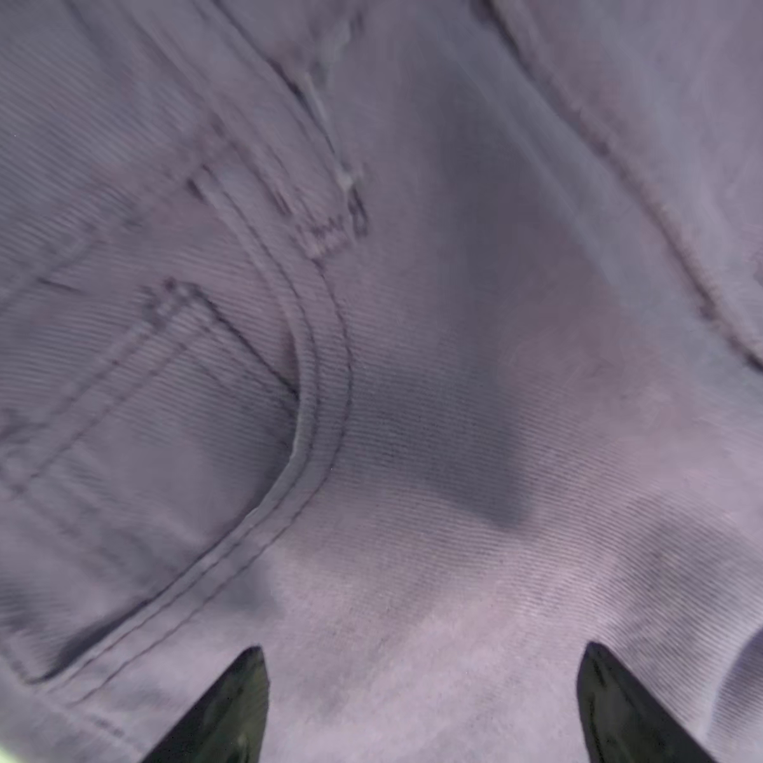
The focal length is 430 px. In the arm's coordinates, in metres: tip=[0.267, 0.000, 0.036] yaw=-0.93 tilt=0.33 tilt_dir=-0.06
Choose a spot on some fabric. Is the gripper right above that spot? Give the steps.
Fabric: pixel (413, 343)
Spot straight below the gripper: (406, 603)
Offset right in the image ≈ 0.002 m
Offset up in the image ≈ 0.062 m
Image right, in the arm's axes = (cos(yaw), sin(yaw)) = (cos(-0.93), sin(-0.93)) = (0.598, -0.802)
Image up, in the arm's axes = (-sin(yaw), cos(yaw)) = (0.802, 0.598)
Move = offset right × image right + offset up × image up = 0.002 × (0.598, -0.802) + 0.062 × (0.802, 0.598) = (0.051, 0.035) m
New position = tip + move = (0.267, 0.000) + (0.051, 0.035) = (0.318, 0.035) m
Distance to move = √(0.051² + 0.035²) = 0.062 m
Lined up (within 0.02 m)? 0.062 ≥ 0.02, so no
